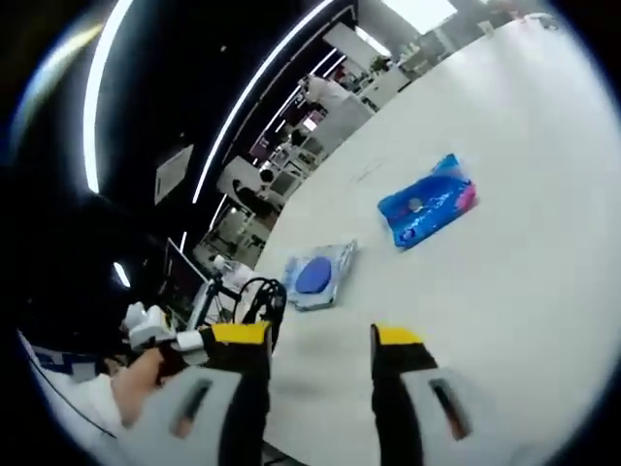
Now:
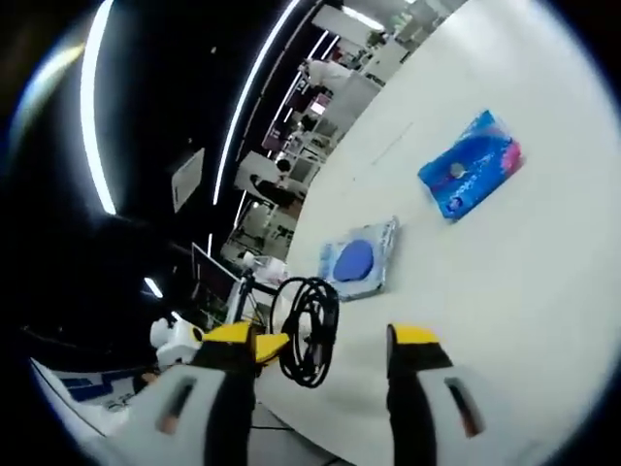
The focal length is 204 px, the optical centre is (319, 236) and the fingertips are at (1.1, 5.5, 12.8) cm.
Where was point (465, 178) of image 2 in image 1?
[421, 212]
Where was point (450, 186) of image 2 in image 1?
[406, 219]
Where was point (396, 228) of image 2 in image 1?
[353, 250]
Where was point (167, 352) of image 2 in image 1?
[141, 332]
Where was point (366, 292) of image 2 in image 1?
[319, 304]
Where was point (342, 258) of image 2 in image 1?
[304, 272]
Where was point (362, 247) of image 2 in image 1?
[322, 263]
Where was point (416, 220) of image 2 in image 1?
[372, 245]
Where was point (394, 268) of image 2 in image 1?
[348, 285]
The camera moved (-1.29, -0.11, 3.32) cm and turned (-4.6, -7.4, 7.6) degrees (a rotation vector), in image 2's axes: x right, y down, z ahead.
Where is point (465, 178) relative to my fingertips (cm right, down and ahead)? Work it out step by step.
Match in image 1: (421, 212)
Lens distortion: too large to triangulate
Depth ≈ 18.2 cm
Right of the camera ≈ 16.6 cm
Down from the camera ≈ -6.6 cm
From the fingertips = (right, down, depth) - fingertips = (16.6, -6.6, 18.2) - (1.1, 5.5, 12.8) = (15.5, -12.1, 5.4) cm
Between the fingers? no
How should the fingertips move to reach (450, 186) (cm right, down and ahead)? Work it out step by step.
Match in image 1: (406, 219)
Lens distortion: too large to triangulate
Depth ≈ 19.9 cm
Right of the camera ≈ 15.4 cm
Down from the camera ≈ -5.8 cm
From the fingertips = (right, down, depth) - fingertips = (15.4, -5.8, 19.9) - (1.1, 5.5, 12.8) = (14.3, -11.3, 7.1) cm
Between the fingers? no
